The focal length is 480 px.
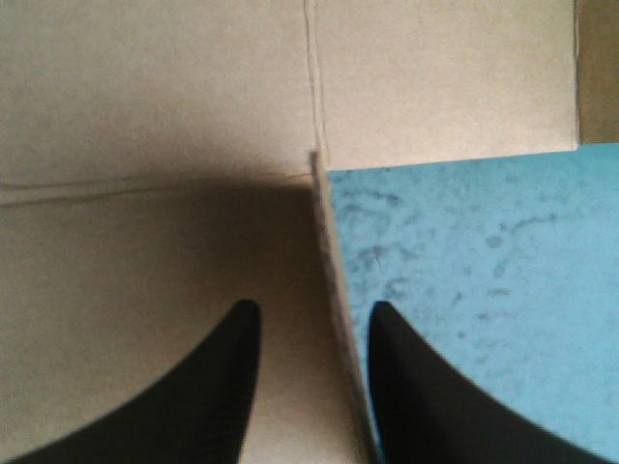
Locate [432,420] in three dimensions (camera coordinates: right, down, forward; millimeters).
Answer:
(18, 31, 71)

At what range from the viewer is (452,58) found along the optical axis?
0.175 m

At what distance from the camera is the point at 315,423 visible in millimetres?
167

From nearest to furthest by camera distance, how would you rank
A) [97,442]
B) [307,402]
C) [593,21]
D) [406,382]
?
[97,442]
[406,382]
[307,402]
[593,21]

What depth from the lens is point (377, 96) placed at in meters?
0.166

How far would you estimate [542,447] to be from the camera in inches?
2.52

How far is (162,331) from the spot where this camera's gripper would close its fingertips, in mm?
52

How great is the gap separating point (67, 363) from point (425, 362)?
104 mm

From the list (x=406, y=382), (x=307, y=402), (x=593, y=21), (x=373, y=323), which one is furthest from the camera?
(x=593, y=21)

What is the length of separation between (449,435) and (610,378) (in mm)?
195

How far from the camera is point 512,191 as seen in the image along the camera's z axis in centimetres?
19.0

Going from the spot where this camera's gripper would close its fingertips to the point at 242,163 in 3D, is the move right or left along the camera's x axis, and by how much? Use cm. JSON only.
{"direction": "left", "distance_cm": 2.2}

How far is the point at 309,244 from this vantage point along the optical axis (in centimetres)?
16.1

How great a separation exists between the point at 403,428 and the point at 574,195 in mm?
164

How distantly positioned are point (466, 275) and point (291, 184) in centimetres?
8.0

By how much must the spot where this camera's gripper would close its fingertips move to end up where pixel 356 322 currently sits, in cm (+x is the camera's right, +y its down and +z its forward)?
(1.6, 0.8, 4.9)

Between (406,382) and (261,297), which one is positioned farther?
(261,297)

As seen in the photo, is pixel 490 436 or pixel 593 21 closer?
pixel 490 436

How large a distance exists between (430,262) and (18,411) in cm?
14.0

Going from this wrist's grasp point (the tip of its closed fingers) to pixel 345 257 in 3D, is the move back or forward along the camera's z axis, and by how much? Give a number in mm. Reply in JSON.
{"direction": "forward", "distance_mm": 46}

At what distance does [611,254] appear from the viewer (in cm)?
21.1

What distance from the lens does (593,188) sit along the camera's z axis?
0.672 feet

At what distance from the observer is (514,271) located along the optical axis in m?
0.193

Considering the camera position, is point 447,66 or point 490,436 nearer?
point 490,436

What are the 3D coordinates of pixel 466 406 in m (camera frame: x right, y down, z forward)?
(0.024, 0.030, 0.074)

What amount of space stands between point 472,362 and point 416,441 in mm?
132

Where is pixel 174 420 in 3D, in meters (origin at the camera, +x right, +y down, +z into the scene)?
(-0.019, 0.030, 0.069)
